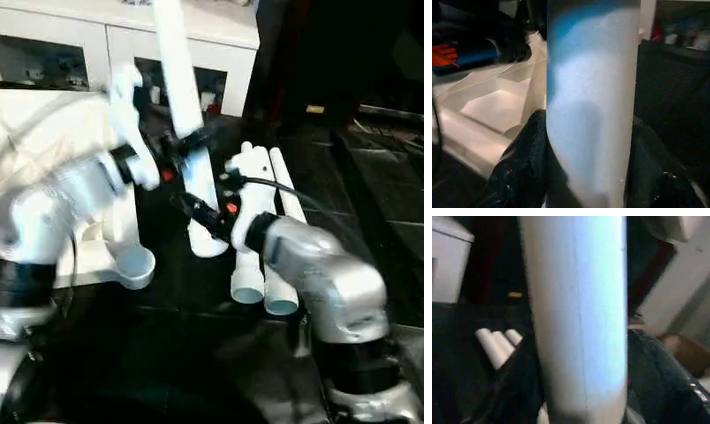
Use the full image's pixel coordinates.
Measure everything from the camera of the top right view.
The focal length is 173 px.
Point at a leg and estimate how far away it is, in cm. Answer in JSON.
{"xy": [590, 108], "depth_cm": 7.2}
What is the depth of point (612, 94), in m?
0.07
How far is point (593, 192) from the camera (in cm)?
7.6
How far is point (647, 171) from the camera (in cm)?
6.7
